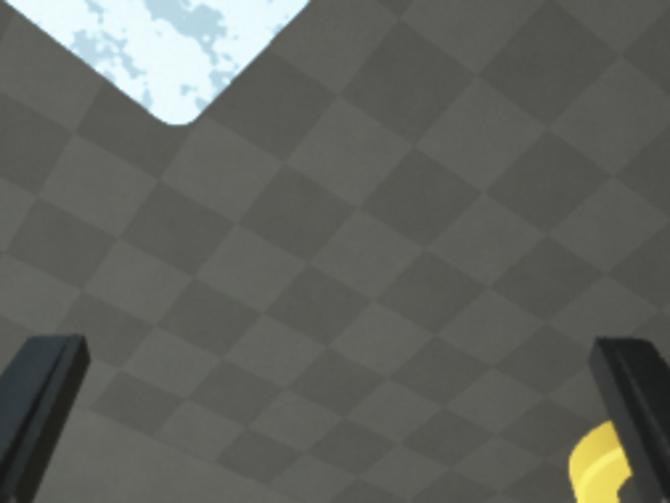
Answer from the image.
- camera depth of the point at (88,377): 38.9 cm.
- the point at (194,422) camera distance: 41.0 cm.
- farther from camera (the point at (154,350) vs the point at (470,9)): The point at (154,350).
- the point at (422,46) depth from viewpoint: 27.3 cm.
